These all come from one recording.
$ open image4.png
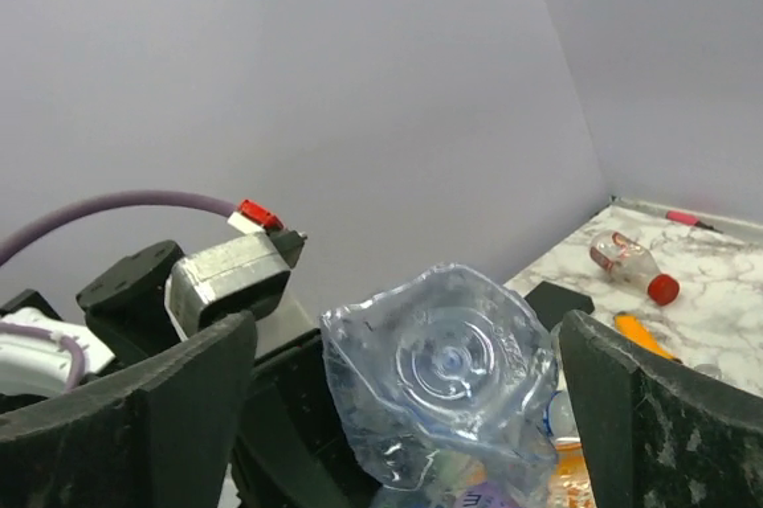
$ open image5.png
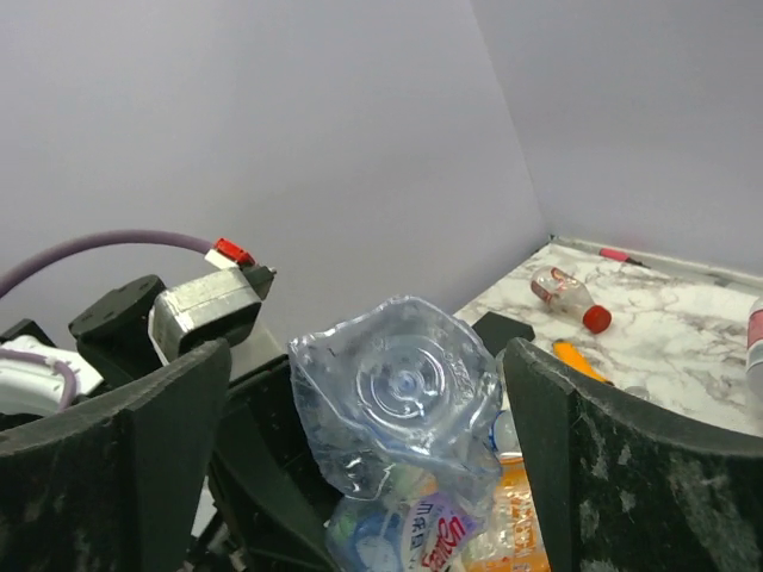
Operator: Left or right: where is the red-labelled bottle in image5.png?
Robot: Right
